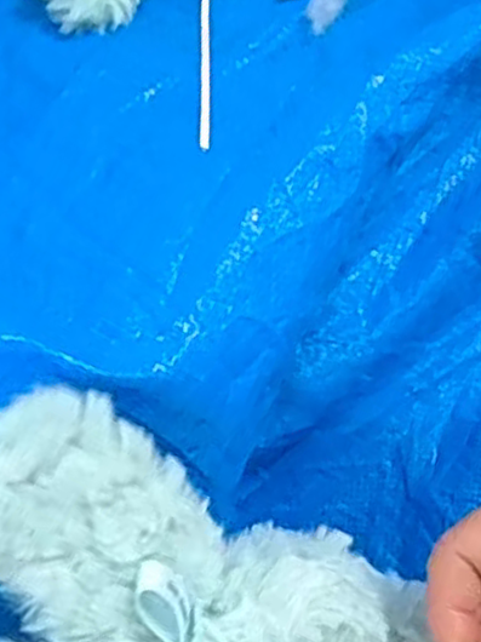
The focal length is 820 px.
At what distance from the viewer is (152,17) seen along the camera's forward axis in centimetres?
40.8

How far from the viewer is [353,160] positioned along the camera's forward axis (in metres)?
0.352

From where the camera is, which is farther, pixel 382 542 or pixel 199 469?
pixel 382 542

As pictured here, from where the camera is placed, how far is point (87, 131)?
36.0 cm

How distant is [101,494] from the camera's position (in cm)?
25.2

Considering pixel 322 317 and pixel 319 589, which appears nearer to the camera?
pixel 319 589

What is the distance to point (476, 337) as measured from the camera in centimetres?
43.6

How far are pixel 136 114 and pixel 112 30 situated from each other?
6.3 cm

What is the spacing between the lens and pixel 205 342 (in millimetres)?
310

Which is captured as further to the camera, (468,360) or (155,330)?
(468,360)

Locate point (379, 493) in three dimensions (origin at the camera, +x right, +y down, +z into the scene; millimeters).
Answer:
(75, 92, 437)

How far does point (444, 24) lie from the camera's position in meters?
0.387

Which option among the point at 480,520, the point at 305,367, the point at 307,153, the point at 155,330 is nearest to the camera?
the point at 480,520

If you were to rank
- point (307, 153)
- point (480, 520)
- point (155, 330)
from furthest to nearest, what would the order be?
point (307, 153) → point (155, 330) → point (480, 520)

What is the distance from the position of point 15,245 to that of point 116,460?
0.362 ft

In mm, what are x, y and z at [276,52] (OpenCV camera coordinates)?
(18, -129, 391)

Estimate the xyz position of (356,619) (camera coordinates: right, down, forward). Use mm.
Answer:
(38, 96, 265)

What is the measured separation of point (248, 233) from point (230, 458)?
0.293ft

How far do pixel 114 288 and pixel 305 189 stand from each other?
8.9 centimetres

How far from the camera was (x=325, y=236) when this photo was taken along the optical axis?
0.347m

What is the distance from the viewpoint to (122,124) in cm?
36.3

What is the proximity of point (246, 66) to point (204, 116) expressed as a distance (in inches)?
1.68

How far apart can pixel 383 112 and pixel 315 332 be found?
0.112 m
